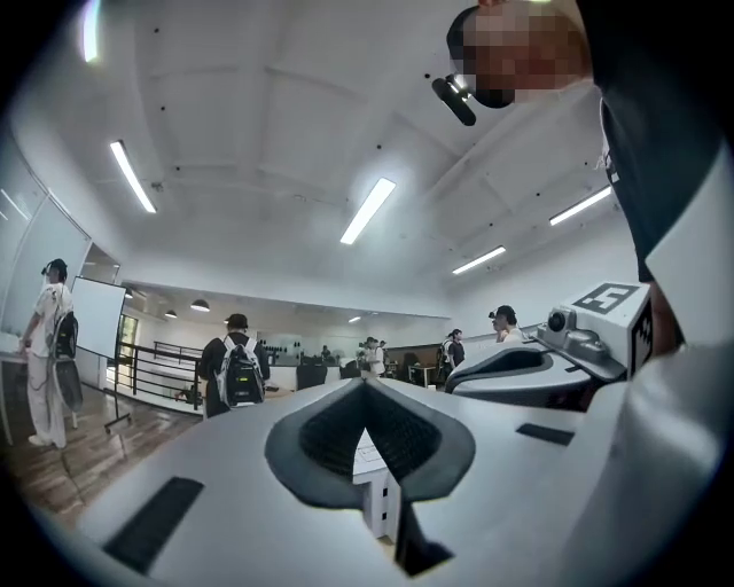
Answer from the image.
Give me the range from the camera to the spot at pixel (296, 241). In feet, please. No need to be exact.
12
Looking at this photo, is the spot at pixel (449, 216) farther from the camera than the spot at pixel (445, 320)?
no
What distance is the spot at pixel (266, 172) from the camera at? In feet, please. No need to be exact.
7
Report the point-to-point distance between the spot at pixel (405, 366) and the spot at pixel (296, 241). In feet, please. No need to be exact.
19
The spot at pixel (455, 210) is less than 20 feet from camera, true?
yes
Give me the range from the camera to the spot at pixel (233, 269). In feet, please. No need to be exact.
9
